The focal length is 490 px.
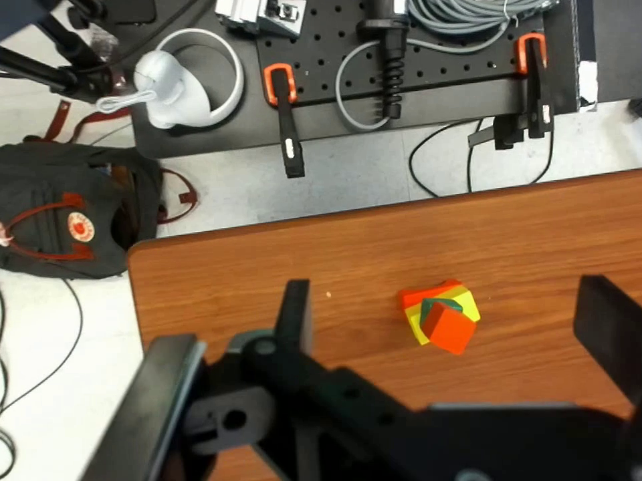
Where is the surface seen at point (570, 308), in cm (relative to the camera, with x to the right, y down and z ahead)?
(26.4, 7.2, 49.9)

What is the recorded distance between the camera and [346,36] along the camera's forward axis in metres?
0.508

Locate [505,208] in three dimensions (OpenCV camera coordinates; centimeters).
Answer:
(19.2, -3.4, 49.6)

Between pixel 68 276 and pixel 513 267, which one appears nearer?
pixel 513 267

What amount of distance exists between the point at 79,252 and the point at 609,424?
121.4cm

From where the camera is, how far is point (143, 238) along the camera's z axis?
120.1cm

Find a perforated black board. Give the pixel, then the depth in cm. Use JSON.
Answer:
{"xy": [463, 73], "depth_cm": 50.7}

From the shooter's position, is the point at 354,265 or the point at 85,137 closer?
the point at 354,265

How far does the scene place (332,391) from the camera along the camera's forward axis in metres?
0.092

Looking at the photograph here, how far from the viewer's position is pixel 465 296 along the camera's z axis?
467 millimetres

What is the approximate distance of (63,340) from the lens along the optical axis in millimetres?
1311

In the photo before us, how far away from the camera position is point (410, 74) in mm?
508

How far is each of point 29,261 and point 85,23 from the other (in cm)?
84.6

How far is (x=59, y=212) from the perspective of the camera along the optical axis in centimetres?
111.1

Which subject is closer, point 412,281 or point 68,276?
point 412,281

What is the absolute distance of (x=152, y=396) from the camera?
9.7 cm

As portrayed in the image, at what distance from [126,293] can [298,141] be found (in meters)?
0.951

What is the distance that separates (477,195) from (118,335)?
109.8 cm

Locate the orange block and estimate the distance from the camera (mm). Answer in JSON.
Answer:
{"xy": [449, 329], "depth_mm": 424}
